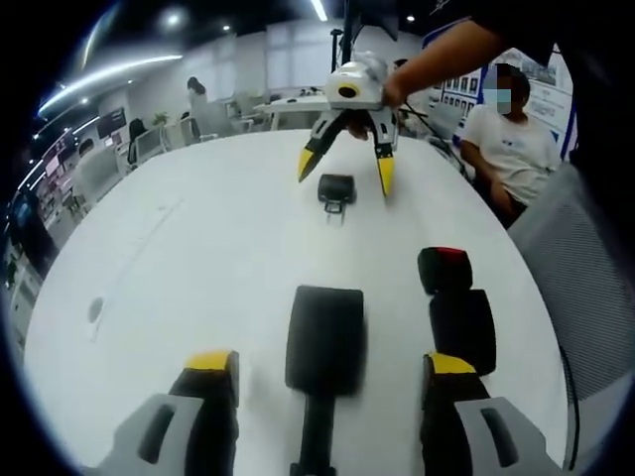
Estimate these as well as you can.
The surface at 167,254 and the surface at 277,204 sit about 16.8 cm from each other.
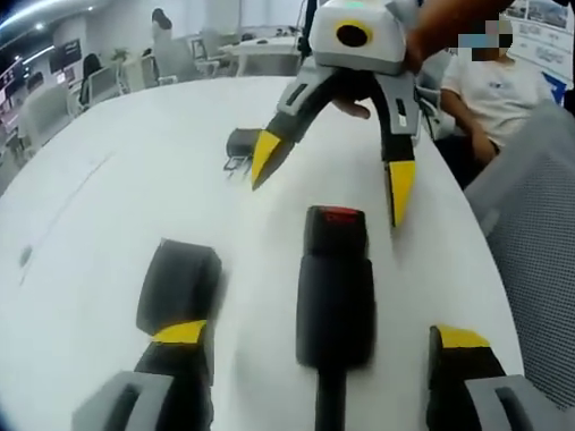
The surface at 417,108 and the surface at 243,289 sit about 20.4 cm from each other.
